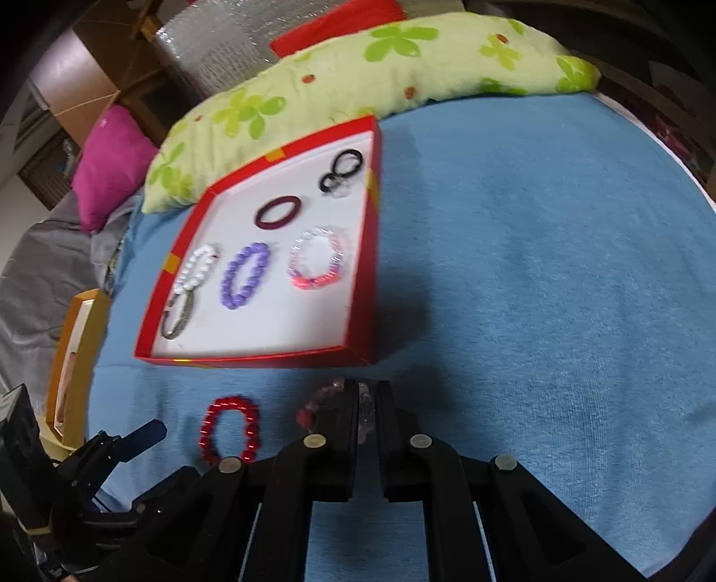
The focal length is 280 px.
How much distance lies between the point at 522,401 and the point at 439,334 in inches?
2.26

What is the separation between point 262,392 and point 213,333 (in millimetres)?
82

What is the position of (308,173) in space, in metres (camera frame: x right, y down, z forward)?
(-0.059, -0.155, 0.268)

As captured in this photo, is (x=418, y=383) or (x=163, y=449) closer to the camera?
(x=418, y=383)

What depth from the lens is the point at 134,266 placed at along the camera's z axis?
17.60 inches

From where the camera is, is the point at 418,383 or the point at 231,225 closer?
the point at 418,383

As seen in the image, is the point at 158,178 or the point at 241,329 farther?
the point at 158,178

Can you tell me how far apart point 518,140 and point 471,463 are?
0.274 meters

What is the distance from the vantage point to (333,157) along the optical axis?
266 millimetres

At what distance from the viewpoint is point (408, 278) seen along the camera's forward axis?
0.545ft

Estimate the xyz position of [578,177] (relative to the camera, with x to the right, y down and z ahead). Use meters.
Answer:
(0.179, -0.114, 0.154)

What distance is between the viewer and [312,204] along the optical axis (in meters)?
0.234

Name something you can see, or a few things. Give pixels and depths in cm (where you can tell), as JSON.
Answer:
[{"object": "magenta cushion", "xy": [112, 161]}, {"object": "tray", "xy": [367, 268], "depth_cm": 16.0}]

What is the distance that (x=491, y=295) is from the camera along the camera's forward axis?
14.2 centimetres

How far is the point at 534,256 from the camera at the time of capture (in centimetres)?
14.3

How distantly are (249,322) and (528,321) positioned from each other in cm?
18.9

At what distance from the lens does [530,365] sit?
0.117m

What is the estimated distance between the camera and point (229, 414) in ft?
0.567
